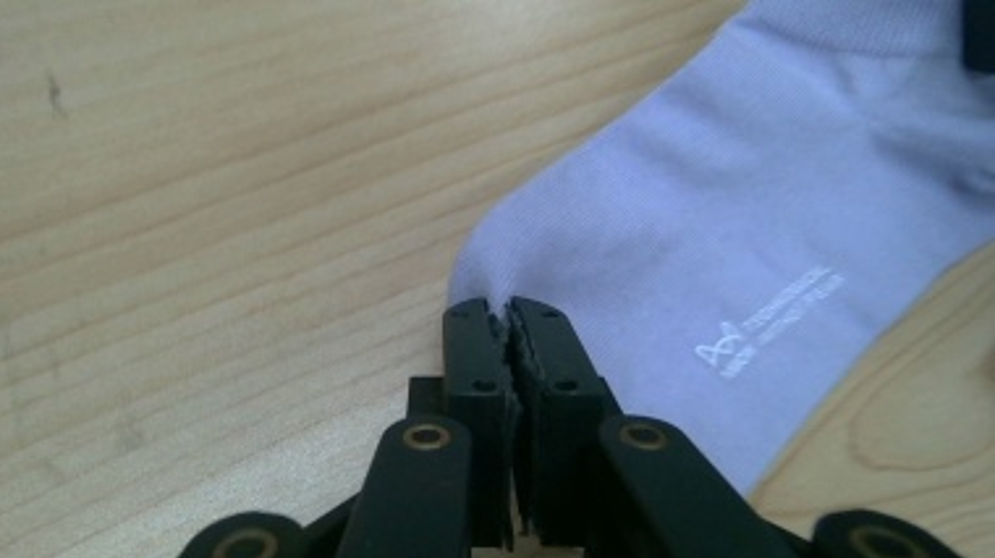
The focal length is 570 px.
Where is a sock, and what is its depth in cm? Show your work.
Location: (721, 237)
Opposite edges: (648, 97), (887, 325)
Span in the image = √((887 − 648)² + (325 − 97)²) = 330 px
Actual span ≈ 8.3 cm
Distance from the camera = focal length × actual span / span in the image = 570 × 8.3 / 330 = 14.3 cm
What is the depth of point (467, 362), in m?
0.09
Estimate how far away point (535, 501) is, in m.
0.08
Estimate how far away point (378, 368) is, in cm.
13.0
